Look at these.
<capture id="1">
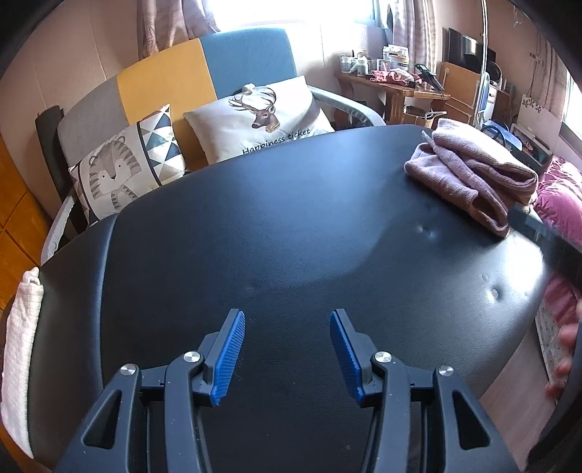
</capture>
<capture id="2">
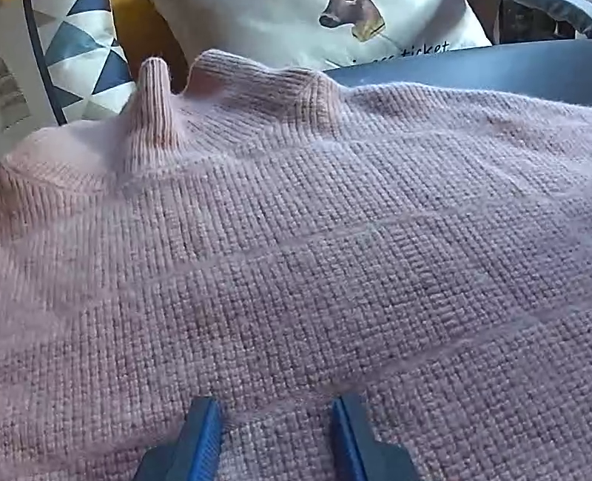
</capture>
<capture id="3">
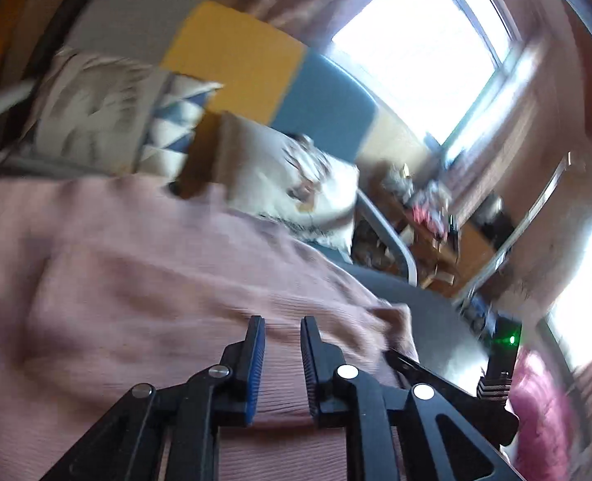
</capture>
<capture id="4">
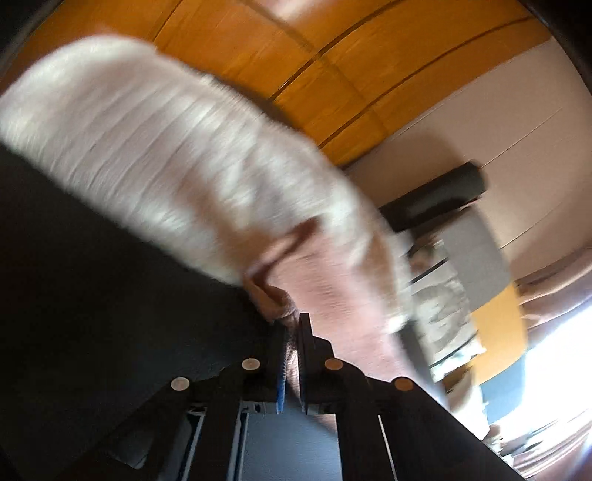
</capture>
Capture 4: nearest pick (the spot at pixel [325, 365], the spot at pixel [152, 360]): The spot at pixel [325, 365]
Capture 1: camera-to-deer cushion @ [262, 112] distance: 0.682 meters
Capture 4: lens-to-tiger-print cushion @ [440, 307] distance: 0.647 meters
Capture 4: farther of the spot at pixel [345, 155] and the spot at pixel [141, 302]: The spot at pixel [345, 155]
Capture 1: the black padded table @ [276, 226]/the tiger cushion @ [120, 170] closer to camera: The black padded table
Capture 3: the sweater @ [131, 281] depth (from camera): 0.151 meters
